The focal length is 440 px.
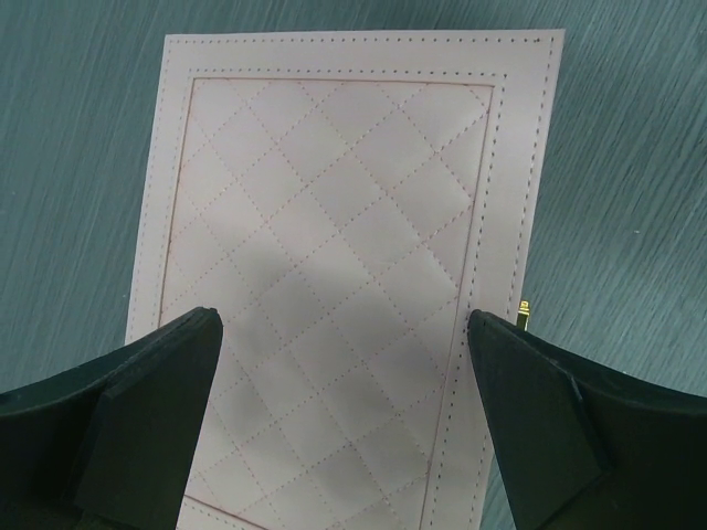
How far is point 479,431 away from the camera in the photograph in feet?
0.497

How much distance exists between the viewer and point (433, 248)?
157 millimetres

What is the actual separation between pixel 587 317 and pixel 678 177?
0.086 metres

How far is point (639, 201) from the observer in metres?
0.228

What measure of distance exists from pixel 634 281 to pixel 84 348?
395 mm

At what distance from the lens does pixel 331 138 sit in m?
0.170

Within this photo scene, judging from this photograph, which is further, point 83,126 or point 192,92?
point 83,126

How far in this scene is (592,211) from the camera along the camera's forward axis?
235mm

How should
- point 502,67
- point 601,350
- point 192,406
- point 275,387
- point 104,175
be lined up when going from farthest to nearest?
point 104,175 → point 601,350 → point 275,387 → point 502,67 → point 192,406

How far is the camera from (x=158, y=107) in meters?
0.199

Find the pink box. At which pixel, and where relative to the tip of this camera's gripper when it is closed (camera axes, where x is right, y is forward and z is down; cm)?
[331,199], offset (-0.6, 2.1, -4.5)

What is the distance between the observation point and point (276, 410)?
0.582 ft

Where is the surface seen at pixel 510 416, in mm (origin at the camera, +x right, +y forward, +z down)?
(41, 115, 40)

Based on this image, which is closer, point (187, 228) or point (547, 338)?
point (187, 228)

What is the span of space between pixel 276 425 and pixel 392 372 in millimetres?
55

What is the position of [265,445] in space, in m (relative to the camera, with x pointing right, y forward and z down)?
(-0.037, 0.179, 0.074)

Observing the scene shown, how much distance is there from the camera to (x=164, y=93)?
198 millimetres

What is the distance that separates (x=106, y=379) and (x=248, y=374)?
0.331 ft
